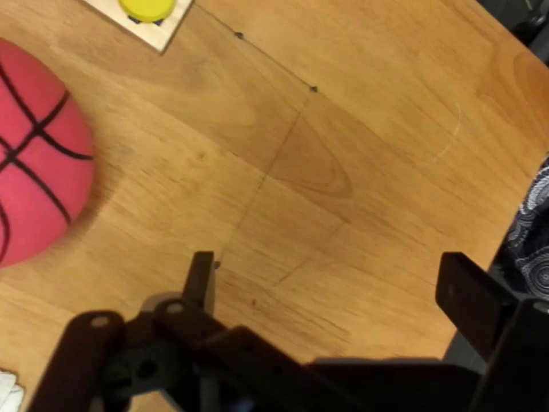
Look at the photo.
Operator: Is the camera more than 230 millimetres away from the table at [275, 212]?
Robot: Yes
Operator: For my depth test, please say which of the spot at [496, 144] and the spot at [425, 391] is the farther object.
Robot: The spot at [496, 144]
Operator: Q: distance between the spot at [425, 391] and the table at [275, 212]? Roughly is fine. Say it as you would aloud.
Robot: Two hundred forty millimetres
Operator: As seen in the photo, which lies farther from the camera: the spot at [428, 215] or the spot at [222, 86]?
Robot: The spot at [428, 215]
